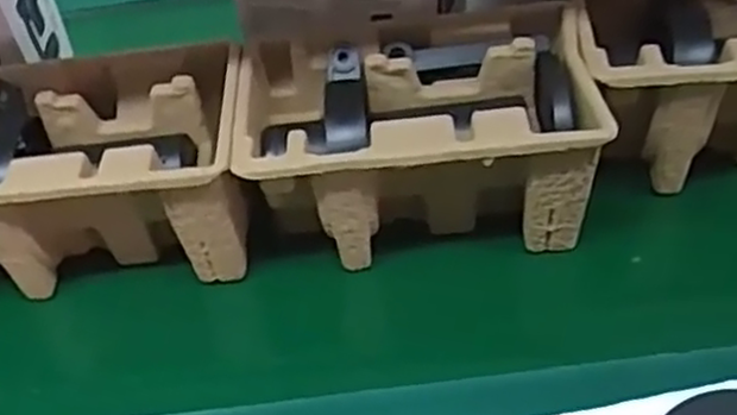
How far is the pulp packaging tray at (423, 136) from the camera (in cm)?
55.9
